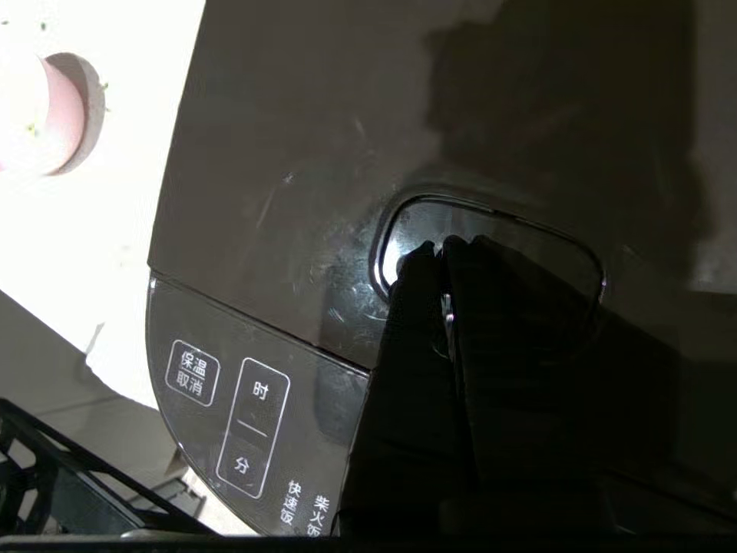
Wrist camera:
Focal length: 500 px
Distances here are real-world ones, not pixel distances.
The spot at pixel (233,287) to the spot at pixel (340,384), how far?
5.2 cm.

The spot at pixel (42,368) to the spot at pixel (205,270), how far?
73.4 cm.

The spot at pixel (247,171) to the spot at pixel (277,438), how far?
9.2 cm.

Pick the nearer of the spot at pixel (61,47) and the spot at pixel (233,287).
The spot at pixel (233,287).

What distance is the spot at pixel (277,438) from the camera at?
16.7 cm.

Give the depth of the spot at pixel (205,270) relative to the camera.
18.0 cm.

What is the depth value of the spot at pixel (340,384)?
15.7 cm.

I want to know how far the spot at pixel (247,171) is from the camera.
17.3 cm.

